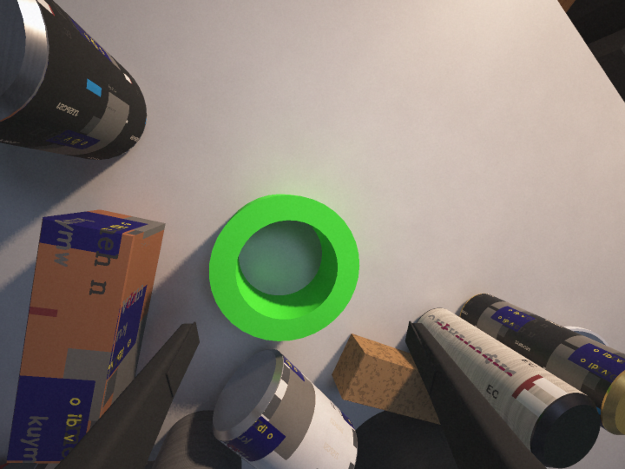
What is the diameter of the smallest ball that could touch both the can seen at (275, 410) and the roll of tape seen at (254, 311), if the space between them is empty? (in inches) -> ~0.9 in.
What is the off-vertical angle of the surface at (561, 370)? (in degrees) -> ~0 deg.
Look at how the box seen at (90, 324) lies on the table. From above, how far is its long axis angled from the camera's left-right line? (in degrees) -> ~75 deg.
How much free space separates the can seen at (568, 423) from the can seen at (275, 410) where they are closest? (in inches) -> ~3.8 in.
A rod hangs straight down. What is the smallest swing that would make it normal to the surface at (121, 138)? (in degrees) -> ~90 deg.
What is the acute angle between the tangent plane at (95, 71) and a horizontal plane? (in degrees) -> ~90 deg.
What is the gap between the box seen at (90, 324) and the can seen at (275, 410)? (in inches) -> ~2.8 in.
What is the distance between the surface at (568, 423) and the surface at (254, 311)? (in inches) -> ~8.3 in.
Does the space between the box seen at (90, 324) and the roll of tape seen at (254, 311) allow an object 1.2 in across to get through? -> Yes.
